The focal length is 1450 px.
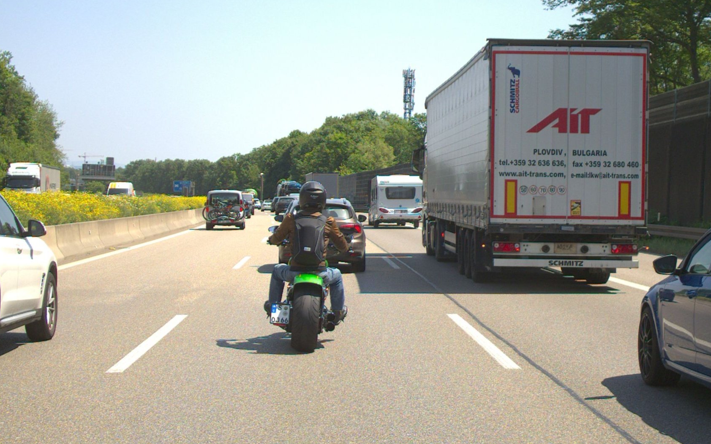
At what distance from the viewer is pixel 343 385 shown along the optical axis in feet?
38.3

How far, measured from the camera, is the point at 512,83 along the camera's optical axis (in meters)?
22.7

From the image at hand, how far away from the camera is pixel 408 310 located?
19712 millimetres

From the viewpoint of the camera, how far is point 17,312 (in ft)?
42.5

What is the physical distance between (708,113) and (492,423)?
119 ft

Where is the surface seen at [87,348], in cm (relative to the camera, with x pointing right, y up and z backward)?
(-266, -125, -1440)

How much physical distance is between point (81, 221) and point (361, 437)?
28067 mm

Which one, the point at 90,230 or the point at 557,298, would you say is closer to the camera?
the point at 557,298

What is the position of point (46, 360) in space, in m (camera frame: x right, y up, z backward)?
(-2.86, -1.27, -13.40)

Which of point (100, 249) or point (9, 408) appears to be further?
point (100, 249)

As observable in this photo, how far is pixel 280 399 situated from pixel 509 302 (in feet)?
37.3

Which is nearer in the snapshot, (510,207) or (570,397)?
(570,397)

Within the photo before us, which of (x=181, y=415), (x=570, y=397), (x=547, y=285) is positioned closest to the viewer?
(x=181, y=415)

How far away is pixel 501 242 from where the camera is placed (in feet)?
81.8

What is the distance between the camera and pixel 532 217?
2261cm

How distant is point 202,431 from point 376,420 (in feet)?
4.17

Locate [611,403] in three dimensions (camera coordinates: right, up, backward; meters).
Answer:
(1.93, -1.35, -10.88)

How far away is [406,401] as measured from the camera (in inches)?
426

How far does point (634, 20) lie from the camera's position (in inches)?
2829

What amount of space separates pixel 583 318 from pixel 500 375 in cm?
647

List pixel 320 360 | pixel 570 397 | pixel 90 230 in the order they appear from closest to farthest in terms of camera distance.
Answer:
pixel 570 397 → pixel 320 360 → pixel 90 230

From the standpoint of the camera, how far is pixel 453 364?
13.2 m

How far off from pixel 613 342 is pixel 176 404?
627 centimetres
